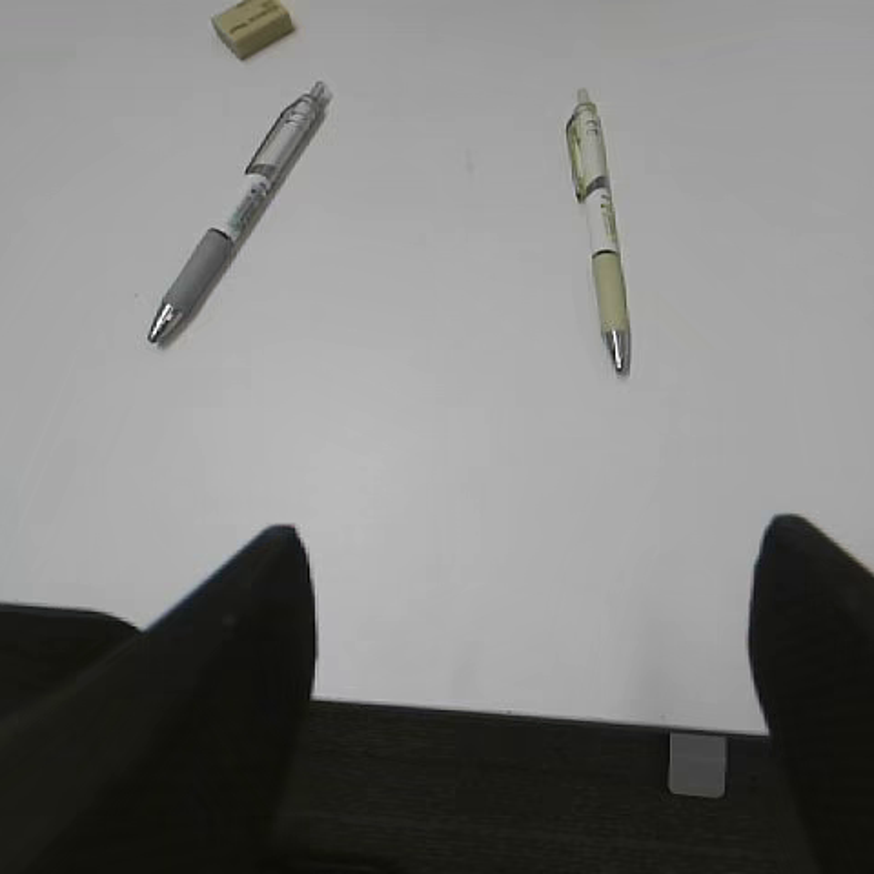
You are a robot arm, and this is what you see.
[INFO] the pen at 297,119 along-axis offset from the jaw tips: 12.7 in.
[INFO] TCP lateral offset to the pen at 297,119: 4.0 in to the left.
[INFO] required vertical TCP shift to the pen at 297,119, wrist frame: 0.9 in up.
